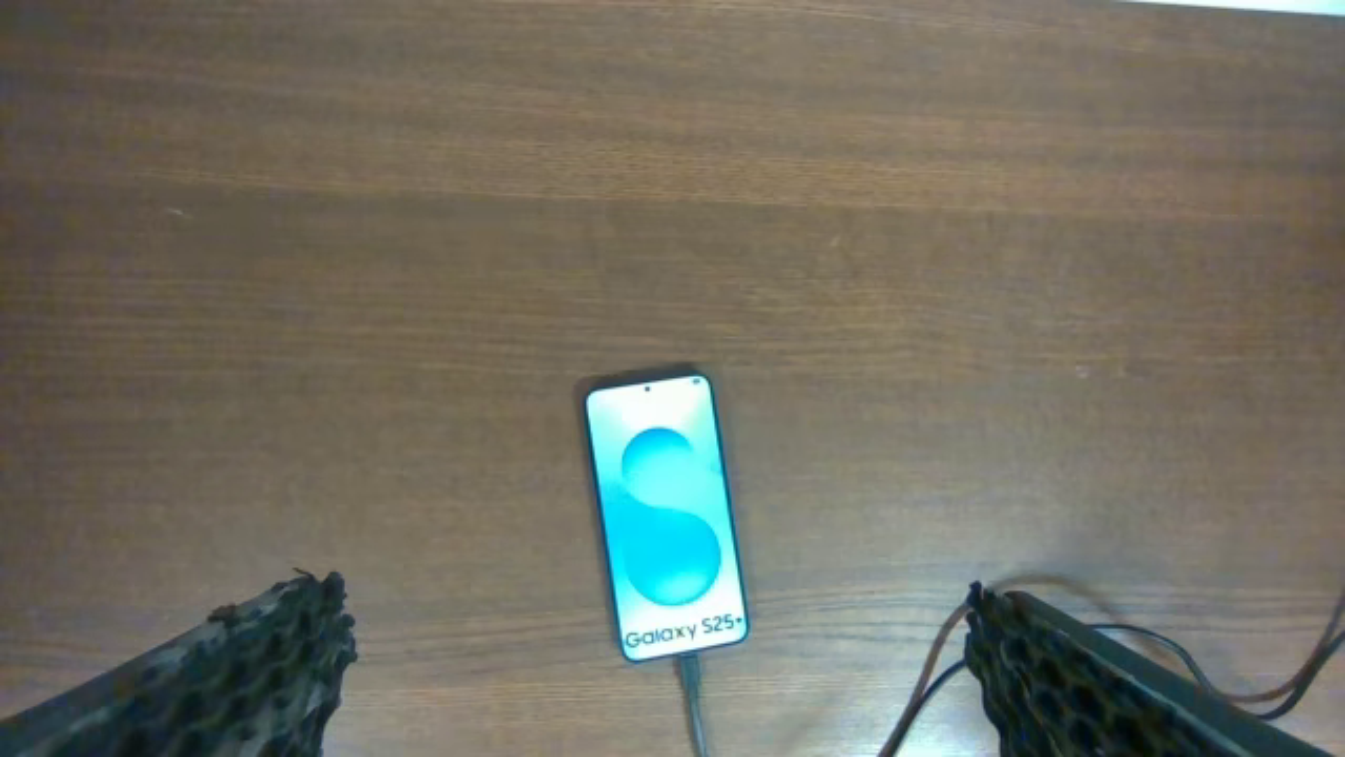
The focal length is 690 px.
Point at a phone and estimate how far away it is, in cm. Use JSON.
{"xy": [652, 419], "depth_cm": 39.3}
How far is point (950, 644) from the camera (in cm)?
41.8
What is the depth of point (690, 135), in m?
0.41
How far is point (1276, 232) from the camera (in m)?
0.46
